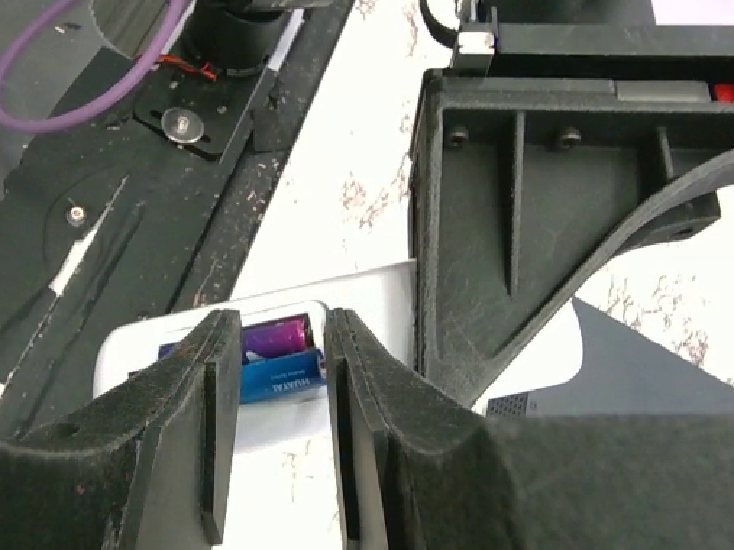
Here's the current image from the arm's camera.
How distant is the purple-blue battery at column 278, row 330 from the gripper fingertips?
0.011 meters
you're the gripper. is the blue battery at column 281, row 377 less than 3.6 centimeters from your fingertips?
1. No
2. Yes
2
